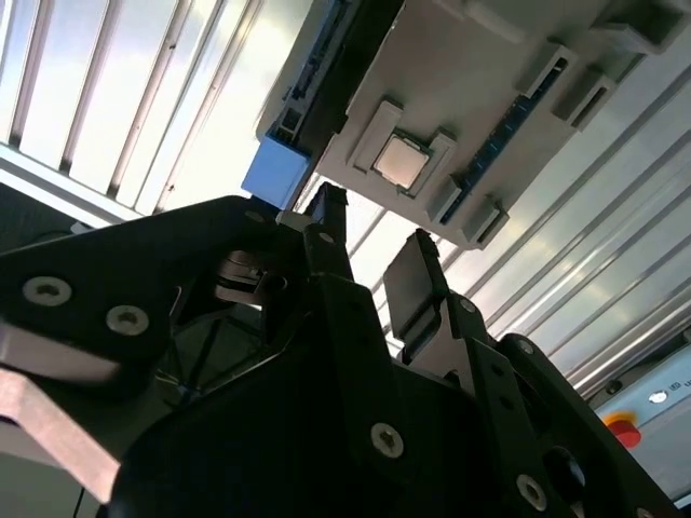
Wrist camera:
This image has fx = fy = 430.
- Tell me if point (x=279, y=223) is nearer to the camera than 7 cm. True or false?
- False
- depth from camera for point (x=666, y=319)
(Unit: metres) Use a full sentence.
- The estimated depth of point (x=666, y=319) from the camera is 0.416 m.
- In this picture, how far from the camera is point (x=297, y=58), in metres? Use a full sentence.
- The range from the camera to point (x=297, y=58) is 0.296 m.
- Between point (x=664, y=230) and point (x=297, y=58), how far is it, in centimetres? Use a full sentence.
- Measured in 3D, the distance from point (x=297, y=58) to point (x=664, y=230) is 33.8 cm.
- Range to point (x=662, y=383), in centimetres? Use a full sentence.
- Measured from the camera, point (x=662, y=383) is 40.7 cm away.
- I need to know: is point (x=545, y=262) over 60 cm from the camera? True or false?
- False
